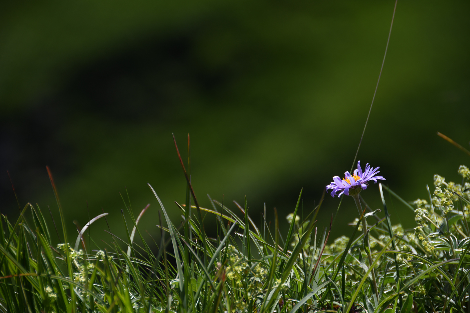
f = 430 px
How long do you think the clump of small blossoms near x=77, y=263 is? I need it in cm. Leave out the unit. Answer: 2.7
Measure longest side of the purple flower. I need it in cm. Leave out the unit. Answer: 3.6
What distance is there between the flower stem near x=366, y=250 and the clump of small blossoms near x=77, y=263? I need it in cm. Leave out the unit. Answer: 19.3
